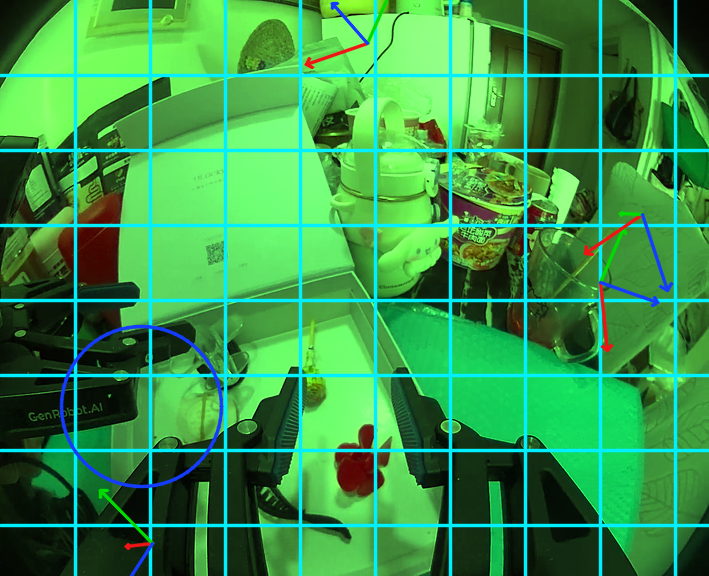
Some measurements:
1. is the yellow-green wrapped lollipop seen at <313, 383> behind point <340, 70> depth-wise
Nope
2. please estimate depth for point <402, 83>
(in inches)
16.0 inches
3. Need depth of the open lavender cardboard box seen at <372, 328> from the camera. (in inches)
8.3 inches
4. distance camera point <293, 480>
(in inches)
6.4 inches
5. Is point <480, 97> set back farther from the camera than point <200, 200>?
Yep
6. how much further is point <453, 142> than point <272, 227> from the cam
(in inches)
17.6 inches
